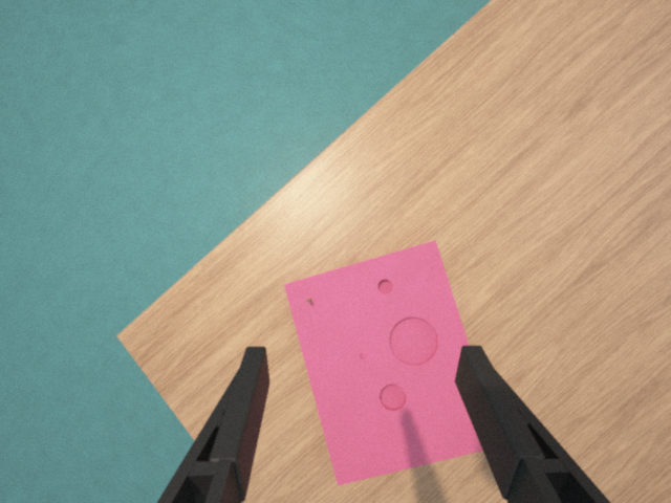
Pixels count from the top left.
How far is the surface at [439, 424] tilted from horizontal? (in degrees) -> Roughly 0 deg.
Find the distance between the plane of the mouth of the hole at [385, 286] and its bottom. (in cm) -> Roughly 0.8 cm.
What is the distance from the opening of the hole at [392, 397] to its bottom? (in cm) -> Roughly 0.7 cm.
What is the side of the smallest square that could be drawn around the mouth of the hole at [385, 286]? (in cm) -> Roughly 1.6 cm.
